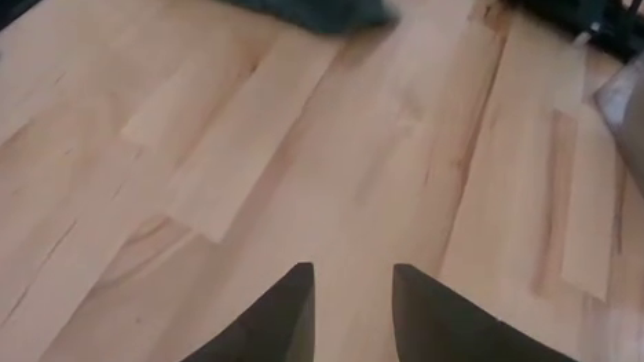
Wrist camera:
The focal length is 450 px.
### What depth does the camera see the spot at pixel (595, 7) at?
approximately 488 mm

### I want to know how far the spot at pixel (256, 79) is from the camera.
approximately 339 mm

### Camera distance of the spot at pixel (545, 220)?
approximately 357 mm

